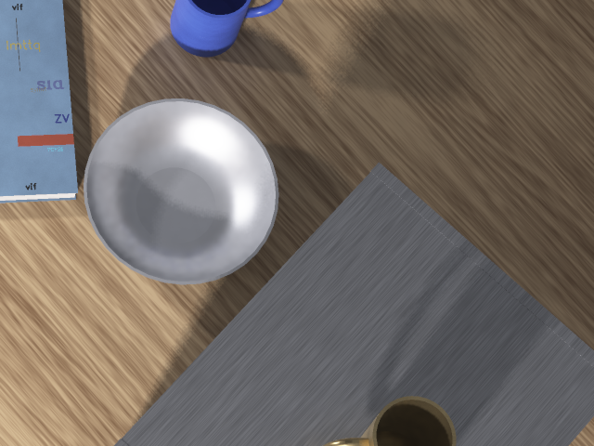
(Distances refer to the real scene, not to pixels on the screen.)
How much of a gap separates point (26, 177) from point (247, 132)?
21.3 centimetres

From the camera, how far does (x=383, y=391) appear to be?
2.344 m

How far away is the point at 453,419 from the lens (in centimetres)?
234.7

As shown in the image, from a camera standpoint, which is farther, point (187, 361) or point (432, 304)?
point (187, 361)

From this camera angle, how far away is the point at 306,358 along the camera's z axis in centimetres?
234.3

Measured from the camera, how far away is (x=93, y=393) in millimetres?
2587

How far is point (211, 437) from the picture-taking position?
230.7 centimetres

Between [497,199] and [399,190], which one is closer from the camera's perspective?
[399,190]

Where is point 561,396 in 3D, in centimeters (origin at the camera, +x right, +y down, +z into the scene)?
(22.6, 14.7, 236.9)

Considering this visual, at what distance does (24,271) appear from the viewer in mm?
2613

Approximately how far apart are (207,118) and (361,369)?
1.328 feet

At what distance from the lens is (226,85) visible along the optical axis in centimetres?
270.6

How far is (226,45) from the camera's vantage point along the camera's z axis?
270.2 centimetres

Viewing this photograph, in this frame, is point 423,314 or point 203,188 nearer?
point 423,314

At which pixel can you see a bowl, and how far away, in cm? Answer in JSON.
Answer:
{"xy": [181, 191], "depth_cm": 266.0}

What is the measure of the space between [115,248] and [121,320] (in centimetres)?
6.8

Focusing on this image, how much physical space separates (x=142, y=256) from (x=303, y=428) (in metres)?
0.363

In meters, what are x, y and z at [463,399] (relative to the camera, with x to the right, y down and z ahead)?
(0.141, 0.149, 2.354)
